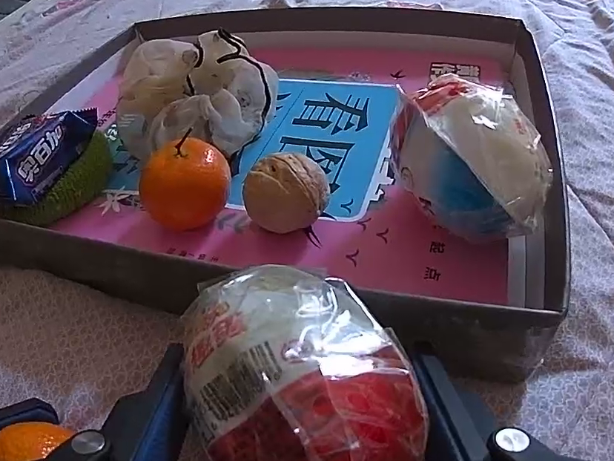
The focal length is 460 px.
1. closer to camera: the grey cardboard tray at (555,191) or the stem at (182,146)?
the grey cardboard tray
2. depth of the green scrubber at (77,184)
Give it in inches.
approx. 8.1 inches
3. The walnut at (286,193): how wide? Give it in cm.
approx. 3.3 centimeters
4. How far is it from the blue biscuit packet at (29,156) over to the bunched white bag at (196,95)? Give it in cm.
approx. 8.7 centimeters
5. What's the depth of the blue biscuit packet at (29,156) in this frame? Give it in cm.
approx. 18.1 centimeters
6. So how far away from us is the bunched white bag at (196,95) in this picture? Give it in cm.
approx. 21.3 centimeters
